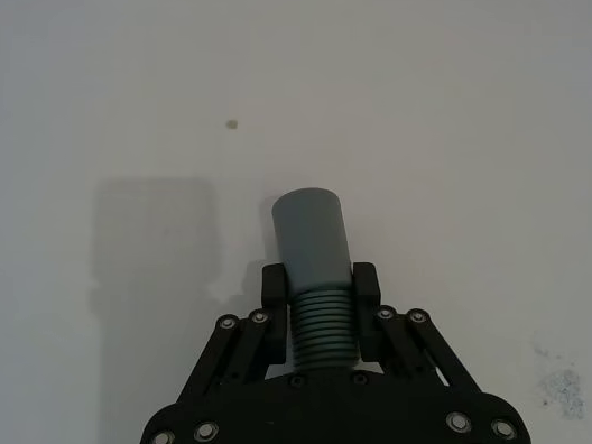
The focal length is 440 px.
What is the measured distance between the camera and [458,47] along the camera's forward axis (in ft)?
0.75

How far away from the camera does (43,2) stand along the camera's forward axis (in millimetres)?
213

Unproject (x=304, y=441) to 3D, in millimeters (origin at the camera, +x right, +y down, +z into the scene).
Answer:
(2, 51, 101)

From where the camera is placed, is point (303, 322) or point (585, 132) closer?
point (303, 322)

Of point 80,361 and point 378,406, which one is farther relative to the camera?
point 80,361

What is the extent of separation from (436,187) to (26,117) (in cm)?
17.8

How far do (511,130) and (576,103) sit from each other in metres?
0.04

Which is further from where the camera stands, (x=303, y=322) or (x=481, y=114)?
(x=481, y=114)

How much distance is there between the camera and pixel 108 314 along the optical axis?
0.15 meters

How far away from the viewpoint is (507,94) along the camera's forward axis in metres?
0.22

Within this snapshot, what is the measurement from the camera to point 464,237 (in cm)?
18.5

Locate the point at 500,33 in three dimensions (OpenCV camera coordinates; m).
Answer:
(0.111, -0.103, 0.236)

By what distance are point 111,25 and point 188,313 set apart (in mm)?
145

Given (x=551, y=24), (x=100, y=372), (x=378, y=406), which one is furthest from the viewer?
(x=551, y=24)

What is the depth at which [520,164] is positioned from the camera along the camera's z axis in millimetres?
203

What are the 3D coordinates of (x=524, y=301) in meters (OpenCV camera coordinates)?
(0.092, 0.032, 0.176)

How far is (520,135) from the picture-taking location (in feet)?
0.69

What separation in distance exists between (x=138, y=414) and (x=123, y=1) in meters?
0.19

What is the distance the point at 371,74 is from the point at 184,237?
120mm

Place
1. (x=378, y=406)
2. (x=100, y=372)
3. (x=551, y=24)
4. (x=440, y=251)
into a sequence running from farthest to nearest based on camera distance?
(x=551, y=24) > (x=440, y=251) > (x=100, y=372) > (x=378, y=406)

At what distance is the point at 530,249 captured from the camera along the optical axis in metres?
0.18

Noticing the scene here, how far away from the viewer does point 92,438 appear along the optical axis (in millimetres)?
139

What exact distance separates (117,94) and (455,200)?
6.10 inches
